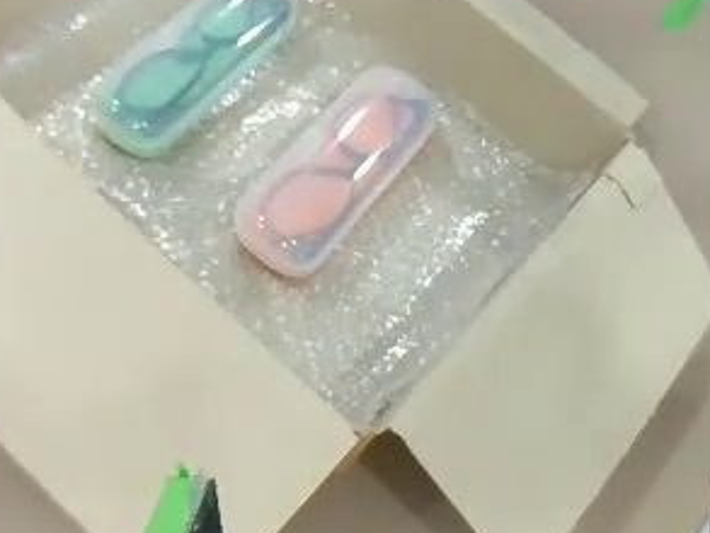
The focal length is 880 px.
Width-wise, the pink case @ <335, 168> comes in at 6 centimeters.
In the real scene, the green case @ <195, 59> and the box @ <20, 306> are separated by 20 centimeters, point to point.
